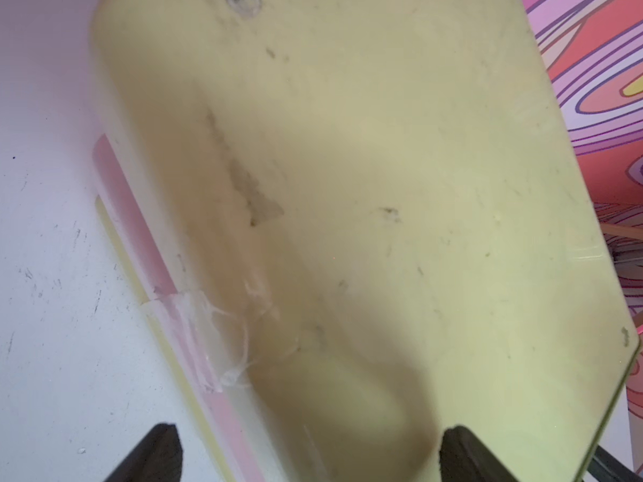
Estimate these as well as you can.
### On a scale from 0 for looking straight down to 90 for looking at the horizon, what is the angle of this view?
34°

